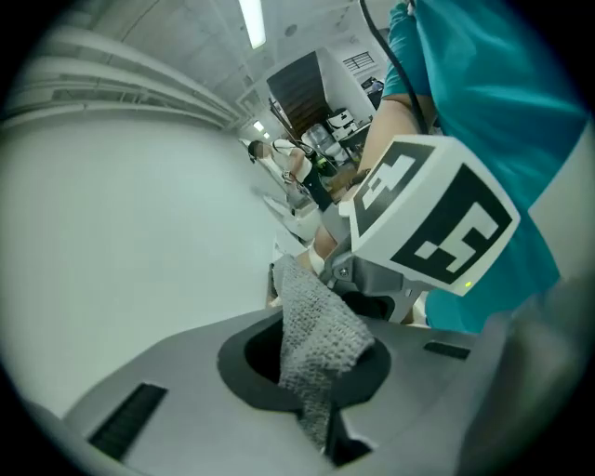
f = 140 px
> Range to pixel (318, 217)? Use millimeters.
About 2060 millimeters
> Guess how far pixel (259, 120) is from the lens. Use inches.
About 137.4 inches
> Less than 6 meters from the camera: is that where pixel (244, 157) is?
Yep
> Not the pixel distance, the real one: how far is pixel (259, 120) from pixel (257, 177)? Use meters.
About 2.655 meters
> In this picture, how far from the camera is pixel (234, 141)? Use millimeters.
About 2694 millimeters
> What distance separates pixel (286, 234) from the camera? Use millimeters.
About 1354 millimeters
